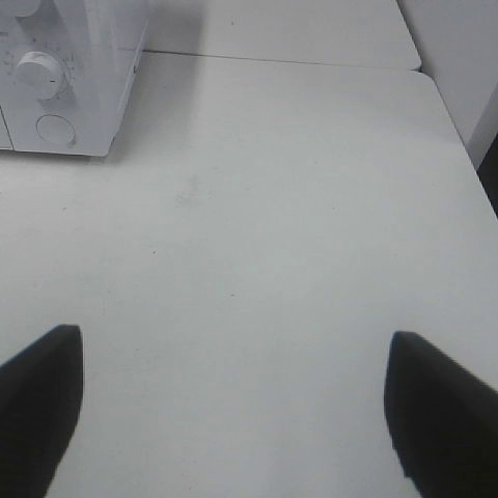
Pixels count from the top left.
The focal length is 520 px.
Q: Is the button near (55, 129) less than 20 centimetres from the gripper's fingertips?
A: no
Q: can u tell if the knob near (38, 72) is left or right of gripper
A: Left, I think.
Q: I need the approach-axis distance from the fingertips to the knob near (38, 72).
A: Estimated 14.1 inches.
